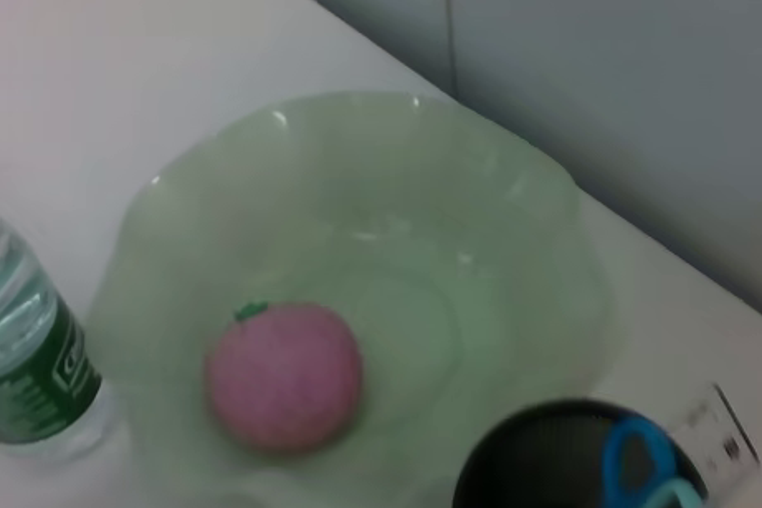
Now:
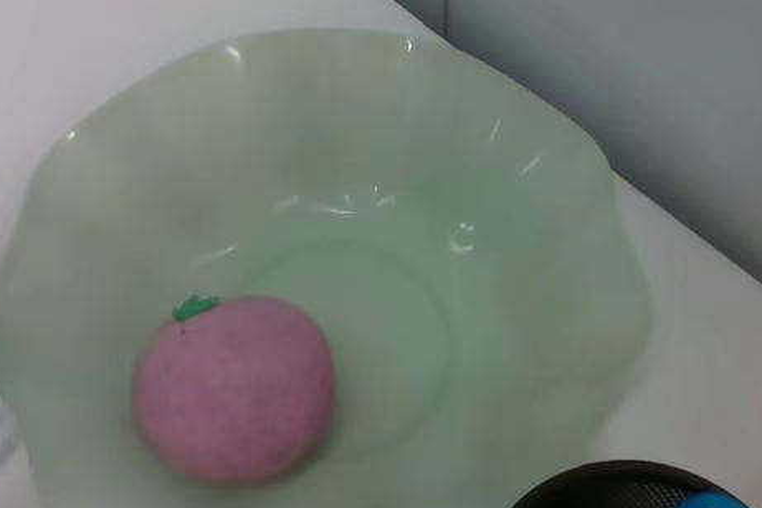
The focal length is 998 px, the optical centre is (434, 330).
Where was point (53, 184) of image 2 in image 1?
[141, 221]
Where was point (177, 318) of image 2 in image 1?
[237, 319]
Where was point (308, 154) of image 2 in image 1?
[338, 192]
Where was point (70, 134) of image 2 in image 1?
[154, 179]
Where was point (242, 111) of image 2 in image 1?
[285, 159]
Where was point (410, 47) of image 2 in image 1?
[417, 104]
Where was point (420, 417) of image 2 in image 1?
[432, 397]
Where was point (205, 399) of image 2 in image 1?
[260, 378]
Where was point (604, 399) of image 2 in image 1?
[573, 373]
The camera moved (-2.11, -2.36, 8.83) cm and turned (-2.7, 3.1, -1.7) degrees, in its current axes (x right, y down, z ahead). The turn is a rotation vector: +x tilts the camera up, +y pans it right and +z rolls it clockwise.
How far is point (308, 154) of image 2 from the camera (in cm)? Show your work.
Match in image 1: (338, 192)
Lens distortion: small
Without the rotation = (338, 192) rotated by (2.7, -3.1, 1.7) degrees = (287, 139)
Shift in x = 287 - 308 = -21 px
Pixels from centre = 287 - 434 = -147 px
Depth = (focal length * move right - pixels from centre * move ahead) / shift = (998 * (-2.11) - (-147) * 8.83) / (-21) = (-2105.78 - (-1298.01)) / (-21) = -807.77 / (-21) = 38.5 cm
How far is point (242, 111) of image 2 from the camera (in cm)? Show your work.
Match in image 1: (285, 159)
Lens distortion: small
Without the rotation = (285, 159) rotated by (2.7, -3.1, 1.7) degrees = (234, 103)
Shift in x = 234 - 242 = -8 px, too small to triangulate
Estimated depth: about 37.9 cm
